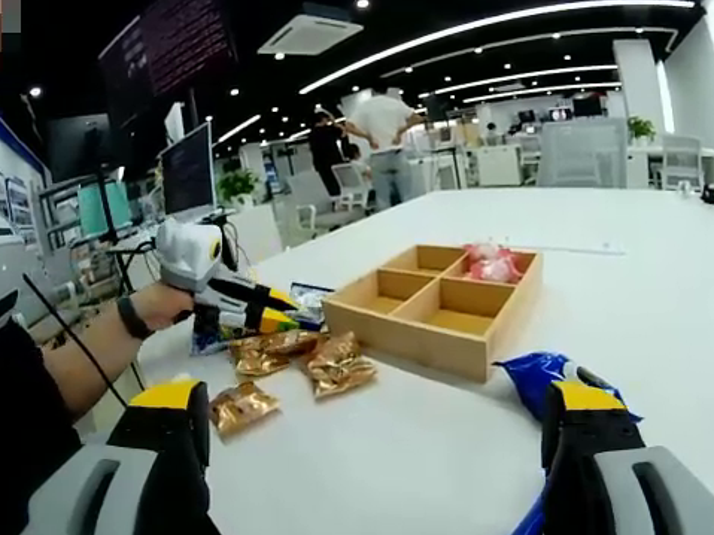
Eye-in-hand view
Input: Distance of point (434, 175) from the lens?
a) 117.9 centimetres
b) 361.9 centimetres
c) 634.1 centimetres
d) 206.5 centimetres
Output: b) 361.9 centimetres
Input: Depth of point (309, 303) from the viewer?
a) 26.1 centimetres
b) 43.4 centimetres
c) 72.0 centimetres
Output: b) 43.4 centimetres
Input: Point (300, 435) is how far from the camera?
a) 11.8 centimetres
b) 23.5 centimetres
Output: b) 23.5 centimetres
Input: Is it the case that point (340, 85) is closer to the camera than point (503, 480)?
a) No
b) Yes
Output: a) No
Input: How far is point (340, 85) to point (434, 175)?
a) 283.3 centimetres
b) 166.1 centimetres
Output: a) 283.3 centimetres
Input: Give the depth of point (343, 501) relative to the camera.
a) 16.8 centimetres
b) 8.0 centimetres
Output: a) 16.8 centimetres
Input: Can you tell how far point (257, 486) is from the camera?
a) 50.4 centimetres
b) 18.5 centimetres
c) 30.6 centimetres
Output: b) 18.5 centimetres
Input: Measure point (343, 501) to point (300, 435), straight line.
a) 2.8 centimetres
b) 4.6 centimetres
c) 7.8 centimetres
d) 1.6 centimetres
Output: c) 7.8 centimetres
